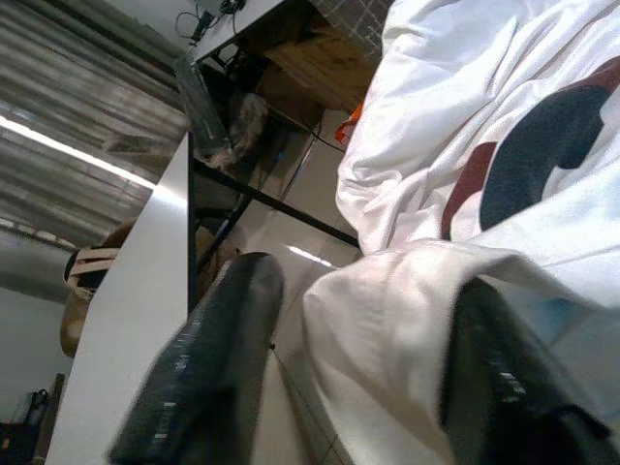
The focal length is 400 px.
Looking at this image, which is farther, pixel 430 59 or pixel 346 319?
pixel 430 59

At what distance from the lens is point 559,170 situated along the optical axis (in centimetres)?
14.6

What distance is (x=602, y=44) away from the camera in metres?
0.185

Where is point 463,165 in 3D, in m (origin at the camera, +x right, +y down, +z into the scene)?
(0.079, -0.035, 0.203)

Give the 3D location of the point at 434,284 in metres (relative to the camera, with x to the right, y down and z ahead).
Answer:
(0.025, 0.011, 0.081)

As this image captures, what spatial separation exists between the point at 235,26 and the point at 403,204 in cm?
109.3

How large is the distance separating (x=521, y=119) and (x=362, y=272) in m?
0.113

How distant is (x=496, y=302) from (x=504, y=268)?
0.013 metres

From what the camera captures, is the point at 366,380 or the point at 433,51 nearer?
the point at 366,380

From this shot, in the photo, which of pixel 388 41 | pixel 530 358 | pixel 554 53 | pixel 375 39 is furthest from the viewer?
pixel 375 39

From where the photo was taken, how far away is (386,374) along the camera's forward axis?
9.1 cm

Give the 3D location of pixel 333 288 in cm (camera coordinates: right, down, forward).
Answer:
(0.6, 1.5, 10.7)

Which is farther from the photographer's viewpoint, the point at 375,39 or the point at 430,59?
the point at 375,39

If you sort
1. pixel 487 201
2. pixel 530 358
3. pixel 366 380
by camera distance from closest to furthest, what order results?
pixel 530 358, pixel 366 380, pixel 487 201

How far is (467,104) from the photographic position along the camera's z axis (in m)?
0.208

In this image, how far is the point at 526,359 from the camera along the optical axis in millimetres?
64

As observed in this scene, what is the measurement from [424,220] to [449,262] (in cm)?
13.3

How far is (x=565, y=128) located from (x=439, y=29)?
109 millimetres

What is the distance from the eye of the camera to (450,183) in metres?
0.206

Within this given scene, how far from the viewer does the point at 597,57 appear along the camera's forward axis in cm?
18.4

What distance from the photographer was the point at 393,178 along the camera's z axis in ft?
0.758

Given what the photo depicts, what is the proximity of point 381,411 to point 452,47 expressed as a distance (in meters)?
0.209

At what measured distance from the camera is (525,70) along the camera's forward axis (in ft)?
0.660
